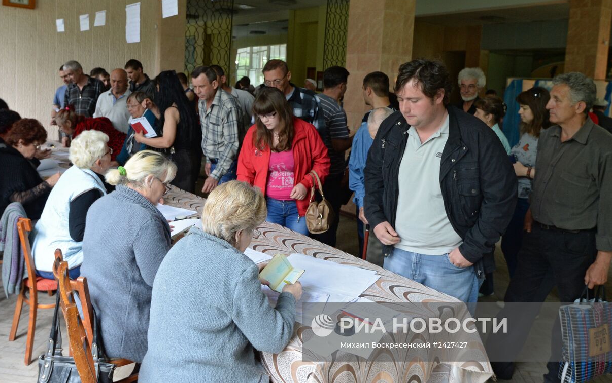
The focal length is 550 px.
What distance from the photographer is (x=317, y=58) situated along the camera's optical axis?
1361cm

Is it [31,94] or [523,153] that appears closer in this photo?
[523,153]

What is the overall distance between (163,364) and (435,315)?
92 centimetres

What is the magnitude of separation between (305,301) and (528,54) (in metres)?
14.8

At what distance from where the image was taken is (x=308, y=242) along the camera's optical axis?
9.04 feet

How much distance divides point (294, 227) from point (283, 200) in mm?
182

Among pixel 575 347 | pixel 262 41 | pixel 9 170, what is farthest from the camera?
pixel 262 41

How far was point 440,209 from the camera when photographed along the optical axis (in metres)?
2.32

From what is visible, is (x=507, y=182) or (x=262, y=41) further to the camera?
(x=262, y=41)

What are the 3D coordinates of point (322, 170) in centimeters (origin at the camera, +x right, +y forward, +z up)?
(10, 349, 13)

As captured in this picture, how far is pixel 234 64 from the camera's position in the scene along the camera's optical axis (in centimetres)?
1994

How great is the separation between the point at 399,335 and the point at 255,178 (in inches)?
70.6

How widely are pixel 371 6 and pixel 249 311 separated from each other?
14.8 feet

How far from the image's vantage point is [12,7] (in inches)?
327

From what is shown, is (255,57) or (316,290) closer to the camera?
(316,290)

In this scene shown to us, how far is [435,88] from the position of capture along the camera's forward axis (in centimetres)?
220

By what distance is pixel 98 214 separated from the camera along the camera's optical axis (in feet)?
7.11

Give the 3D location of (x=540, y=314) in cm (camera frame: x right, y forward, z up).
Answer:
(174, 412, -91)

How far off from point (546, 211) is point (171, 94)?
302 centimetres

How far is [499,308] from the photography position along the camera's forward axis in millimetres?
3831

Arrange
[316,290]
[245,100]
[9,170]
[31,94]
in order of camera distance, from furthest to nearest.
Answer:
[31,94]
[245,100]
[9,170]
[316,290]

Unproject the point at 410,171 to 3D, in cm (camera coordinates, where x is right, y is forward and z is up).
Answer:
(45, 237, 8)

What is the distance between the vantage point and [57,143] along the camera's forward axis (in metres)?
6.30
